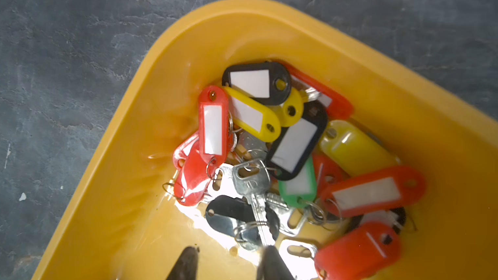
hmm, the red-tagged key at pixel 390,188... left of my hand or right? Right, as far as I can tell.
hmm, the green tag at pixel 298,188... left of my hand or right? Right, as far as I can tell.
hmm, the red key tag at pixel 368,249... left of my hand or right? Right, as far as I can tell.
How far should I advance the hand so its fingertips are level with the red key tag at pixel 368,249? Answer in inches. It's 0.7 inches.
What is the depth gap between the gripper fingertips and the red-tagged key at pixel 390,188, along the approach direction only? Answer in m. Something like 0.025 meters.
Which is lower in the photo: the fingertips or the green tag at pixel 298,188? In the photo, the fingertips appear lower than the green tag at pixel 298,188.
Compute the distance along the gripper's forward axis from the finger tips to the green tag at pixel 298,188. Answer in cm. Roughly 4.0 centimeters.
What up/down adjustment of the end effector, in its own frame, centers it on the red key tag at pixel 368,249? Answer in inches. Go 0.9 inches down.
